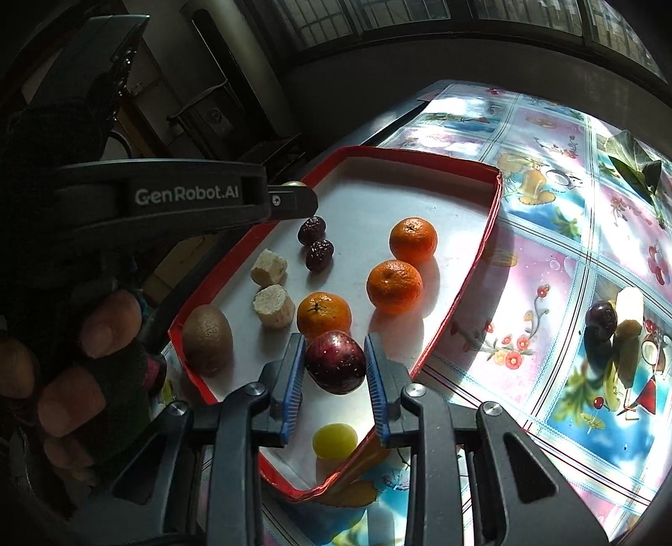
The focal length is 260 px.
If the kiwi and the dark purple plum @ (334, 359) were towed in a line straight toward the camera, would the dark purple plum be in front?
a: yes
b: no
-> a: yes
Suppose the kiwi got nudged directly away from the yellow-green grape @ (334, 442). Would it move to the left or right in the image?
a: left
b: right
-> a: left
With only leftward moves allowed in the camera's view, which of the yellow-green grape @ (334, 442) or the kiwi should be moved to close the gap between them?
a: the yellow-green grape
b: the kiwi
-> a: the yellow-green grape
